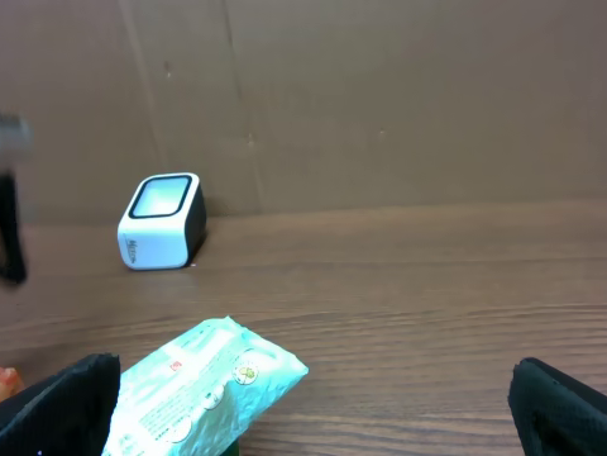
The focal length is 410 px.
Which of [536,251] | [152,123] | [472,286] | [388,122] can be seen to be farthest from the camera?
[152,123]

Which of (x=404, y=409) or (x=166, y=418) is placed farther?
(x=404, y=409)

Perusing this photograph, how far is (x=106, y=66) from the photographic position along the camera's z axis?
0.59 meters

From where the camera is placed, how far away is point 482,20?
1.652 feet

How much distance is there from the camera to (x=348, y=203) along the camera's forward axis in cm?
63.5

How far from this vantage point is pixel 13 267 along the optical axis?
290mm

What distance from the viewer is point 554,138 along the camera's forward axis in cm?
55.1

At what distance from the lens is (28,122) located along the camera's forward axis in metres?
0.65

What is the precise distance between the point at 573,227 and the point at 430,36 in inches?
11.97

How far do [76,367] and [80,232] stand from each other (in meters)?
0.67

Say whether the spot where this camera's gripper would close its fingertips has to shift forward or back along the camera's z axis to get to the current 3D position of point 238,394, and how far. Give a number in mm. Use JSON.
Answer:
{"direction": "forward", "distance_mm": 101}

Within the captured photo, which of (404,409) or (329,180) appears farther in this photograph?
(329,180)

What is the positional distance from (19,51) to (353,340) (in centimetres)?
62.6

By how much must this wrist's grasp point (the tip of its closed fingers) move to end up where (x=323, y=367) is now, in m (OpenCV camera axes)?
(0.014, 0.083, 0.251)

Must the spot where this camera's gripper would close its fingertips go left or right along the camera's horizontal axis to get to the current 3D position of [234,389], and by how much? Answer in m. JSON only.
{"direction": "left", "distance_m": 0.035}

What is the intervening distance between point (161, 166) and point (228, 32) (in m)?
0.23

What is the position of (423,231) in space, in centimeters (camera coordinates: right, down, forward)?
(16.0, 0.4, 54.3)

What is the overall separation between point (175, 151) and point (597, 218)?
0.60 meters

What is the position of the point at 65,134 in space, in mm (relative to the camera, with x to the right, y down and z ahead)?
(-374, -146, 652)

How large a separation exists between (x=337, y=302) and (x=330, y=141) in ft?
0.87

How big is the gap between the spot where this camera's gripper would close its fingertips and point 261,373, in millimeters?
114

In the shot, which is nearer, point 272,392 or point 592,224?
point 272,392

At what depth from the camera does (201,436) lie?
18.3 centimetres

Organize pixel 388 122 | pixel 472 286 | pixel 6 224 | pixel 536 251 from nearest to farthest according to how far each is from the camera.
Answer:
pixel 6 224
pixel 472 286
pixel 536 251
pixel 388 122

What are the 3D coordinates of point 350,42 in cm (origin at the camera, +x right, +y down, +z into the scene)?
(6.3, -24.4, 53.6)

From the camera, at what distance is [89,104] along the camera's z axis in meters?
0.62

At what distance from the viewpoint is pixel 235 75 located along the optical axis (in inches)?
22.66
